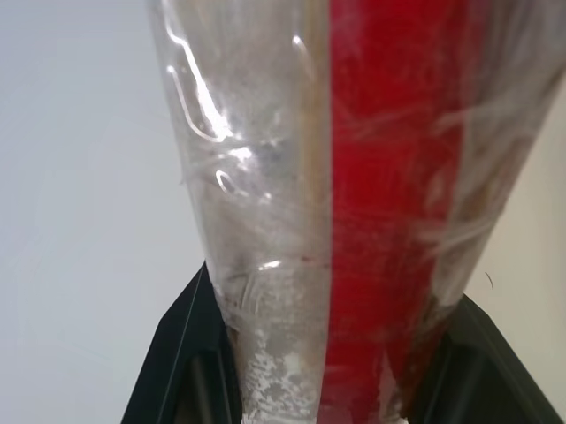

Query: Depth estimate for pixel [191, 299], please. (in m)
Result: 0.071
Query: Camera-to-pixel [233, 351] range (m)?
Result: 0.067
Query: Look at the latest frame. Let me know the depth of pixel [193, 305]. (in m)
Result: 0.069
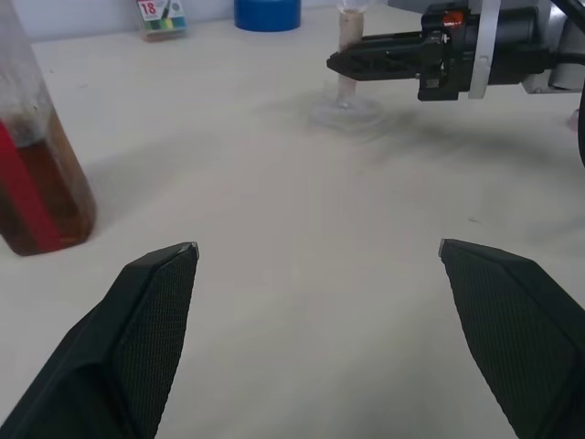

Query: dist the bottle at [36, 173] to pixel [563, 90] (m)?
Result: 0.313
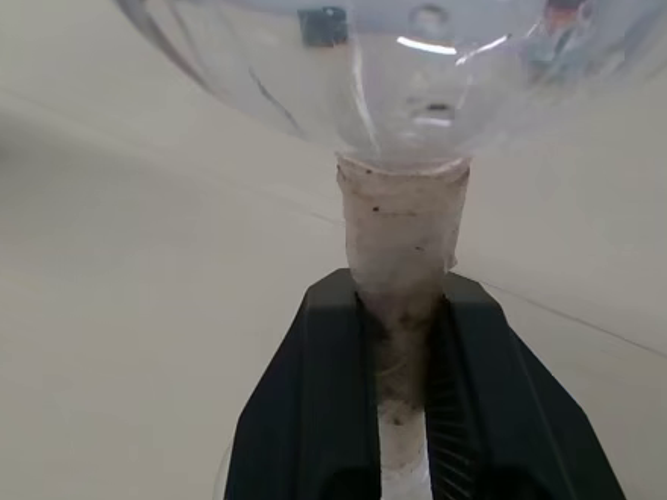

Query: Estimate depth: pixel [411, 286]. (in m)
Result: 0.077
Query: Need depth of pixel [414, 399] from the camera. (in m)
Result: 0.087
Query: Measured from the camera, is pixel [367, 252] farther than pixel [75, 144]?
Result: No
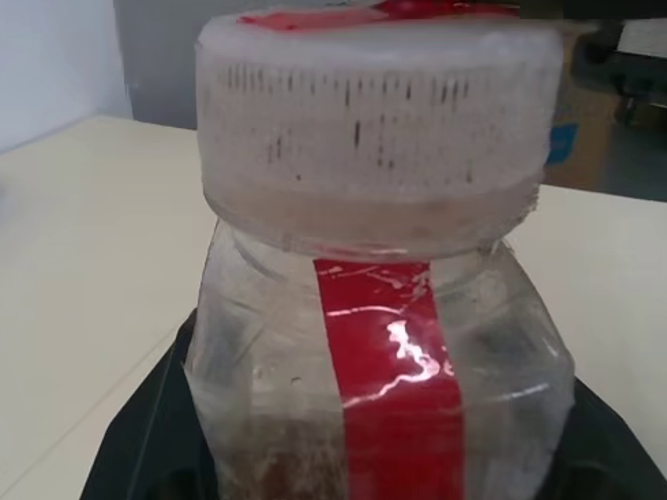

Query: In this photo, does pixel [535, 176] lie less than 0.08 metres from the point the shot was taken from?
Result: Yes
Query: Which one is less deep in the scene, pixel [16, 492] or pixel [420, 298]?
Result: pixel [420, 298]
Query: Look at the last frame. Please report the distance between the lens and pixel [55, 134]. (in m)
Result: 0.699
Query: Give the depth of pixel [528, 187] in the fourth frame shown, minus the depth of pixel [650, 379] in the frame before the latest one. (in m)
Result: -0.103
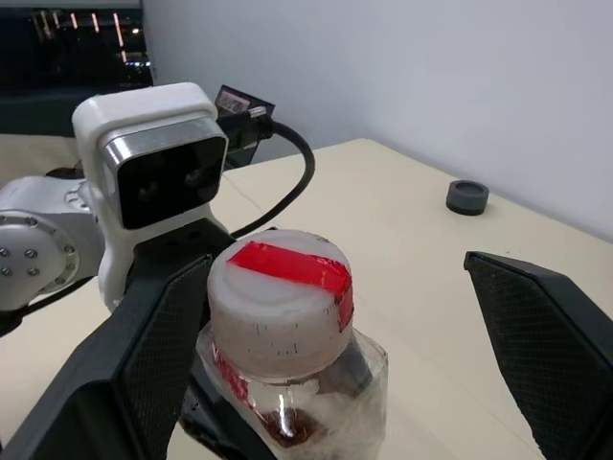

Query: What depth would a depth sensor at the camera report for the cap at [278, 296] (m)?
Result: 0.093
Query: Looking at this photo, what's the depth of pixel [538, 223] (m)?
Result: 0.582
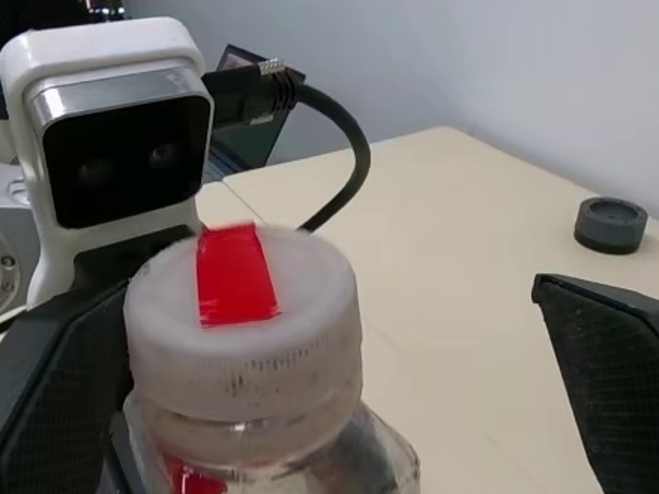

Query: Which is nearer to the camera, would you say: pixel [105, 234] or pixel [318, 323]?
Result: pixel [318, 323]
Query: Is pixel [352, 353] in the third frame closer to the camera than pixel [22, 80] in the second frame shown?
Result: Yes
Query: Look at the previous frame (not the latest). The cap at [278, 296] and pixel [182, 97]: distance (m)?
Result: 0.085
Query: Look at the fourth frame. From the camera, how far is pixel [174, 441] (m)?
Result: 0.059
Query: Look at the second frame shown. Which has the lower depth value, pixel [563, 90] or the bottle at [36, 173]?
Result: bottle at [36, 173]
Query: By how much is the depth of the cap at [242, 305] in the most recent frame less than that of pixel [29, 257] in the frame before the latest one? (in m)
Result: 0.119
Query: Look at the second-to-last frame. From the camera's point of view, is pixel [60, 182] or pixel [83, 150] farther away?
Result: pixel [60, 182]
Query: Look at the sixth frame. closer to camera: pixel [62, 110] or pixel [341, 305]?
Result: pixel [341, 305]
